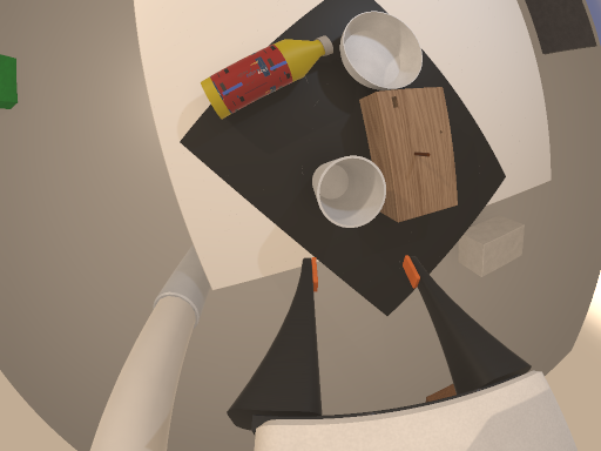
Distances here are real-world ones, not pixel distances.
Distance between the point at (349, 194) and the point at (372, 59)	22.9 cm
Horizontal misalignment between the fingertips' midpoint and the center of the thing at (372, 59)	25.0 cm
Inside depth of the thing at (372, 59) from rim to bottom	5.0 cm
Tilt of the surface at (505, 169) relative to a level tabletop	1°
